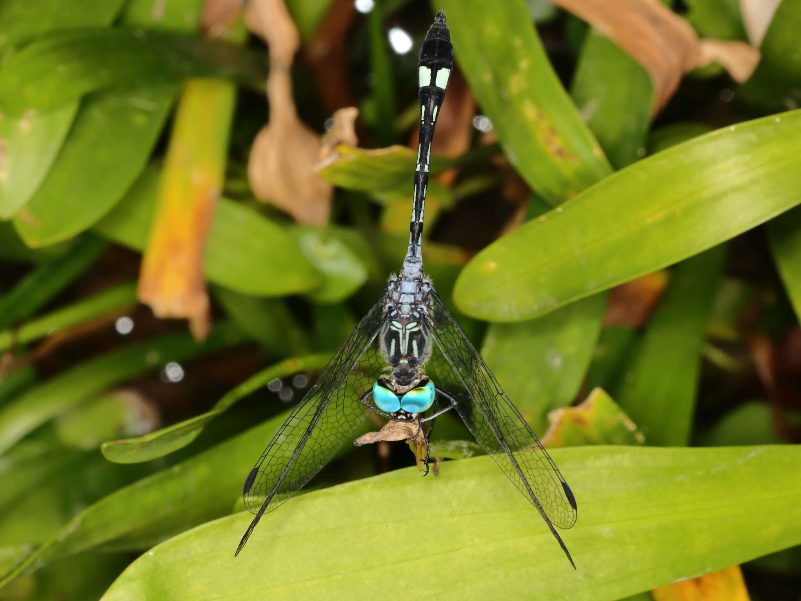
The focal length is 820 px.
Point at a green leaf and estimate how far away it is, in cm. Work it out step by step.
Pixel: (199, 421)
Opposite edges: (110, 460), (327, 353)
Apparent span = √((327 - 110)² + (460 - 353)²) = 242 px
Physical span ≈ 2.2 cm
Depth = focal length · physical span / apparent span = 820 · 2.2 / 242 = 7.5 cm
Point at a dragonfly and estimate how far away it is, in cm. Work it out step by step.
Pixel: (412, 367)
Opposite edges: (428, 455), (440, 14)
Apparent span = √((440 - 428)² + (455 - 14)²) = 441 px
Physical span ≈ 4.3 cm
Depth = focal length · physical span / apparent span = 820 · 4.3 / 441 = 8.0 cm
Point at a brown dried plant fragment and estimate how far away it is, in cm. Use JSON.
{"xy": [397, 434], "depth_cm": 7.2}
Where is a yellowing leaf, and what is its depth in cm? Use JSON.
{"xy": [592, 424], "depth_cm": 7.7}
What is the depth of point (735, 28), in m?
0.091
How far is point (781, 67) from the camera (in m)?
0.080
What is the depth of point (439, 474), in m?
0.072
